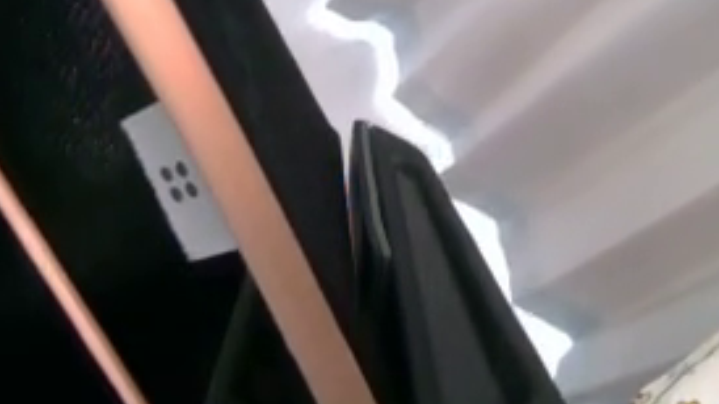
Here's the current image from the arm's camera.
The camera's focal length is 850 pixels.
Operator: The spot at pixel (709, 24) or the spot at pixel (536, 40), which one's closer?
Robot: spot at pixel (709, 24)
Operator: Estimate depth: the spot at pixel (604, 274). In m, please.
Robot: 1.33
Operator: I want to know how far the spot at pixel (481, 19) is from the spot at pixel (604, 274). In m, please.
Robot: 0.43
